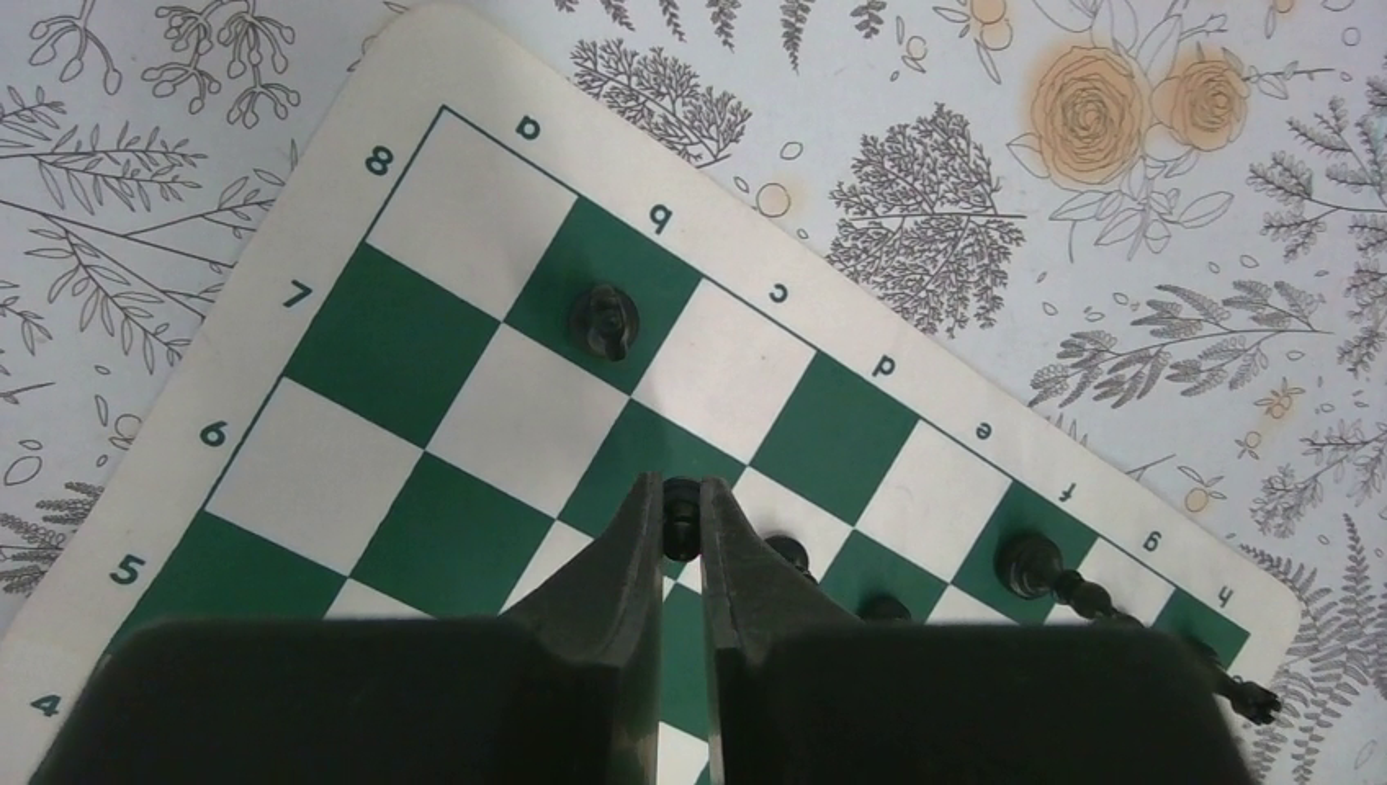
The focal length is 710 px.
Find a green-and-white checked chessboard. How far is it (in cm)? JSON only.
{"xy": [391, 450], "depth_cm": 17.1}
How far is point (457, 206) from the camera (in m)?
0.17
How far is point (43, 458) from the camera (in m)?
0.16
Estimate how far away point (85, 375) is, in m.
0.16
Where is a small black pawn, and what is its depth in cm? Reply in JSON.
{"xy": [604, 318], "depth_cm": 17.0}
